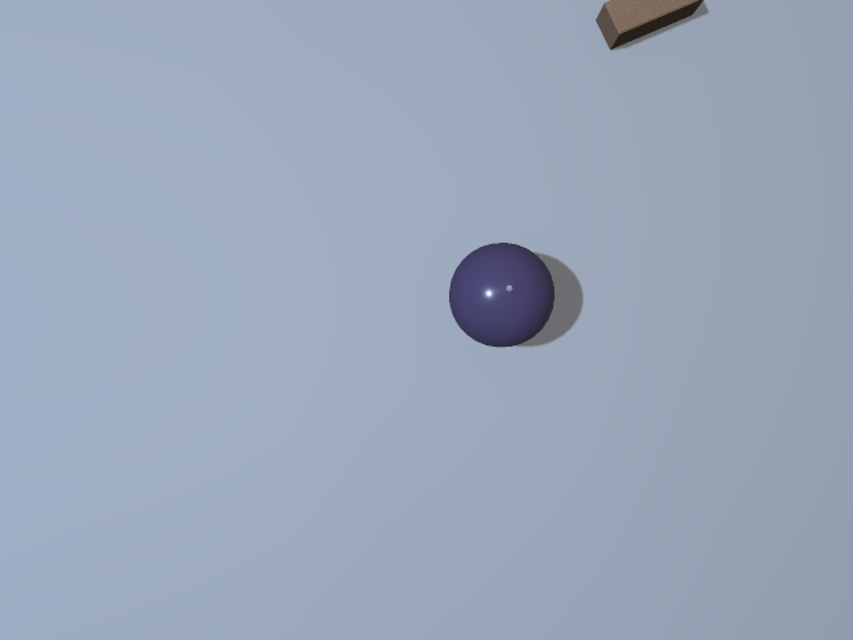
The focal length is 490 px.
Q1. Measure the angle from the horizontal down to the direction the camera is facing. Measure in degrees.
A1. 86 deg

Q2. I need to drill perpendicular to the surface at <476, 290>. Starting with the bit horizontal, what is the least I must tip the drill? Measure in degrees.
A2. 56 deg

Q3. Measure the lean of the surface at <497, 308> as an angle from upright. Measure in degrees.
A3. 67 deg

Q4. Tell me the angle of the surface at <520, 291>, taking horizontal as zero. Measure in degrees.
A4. 12 deg

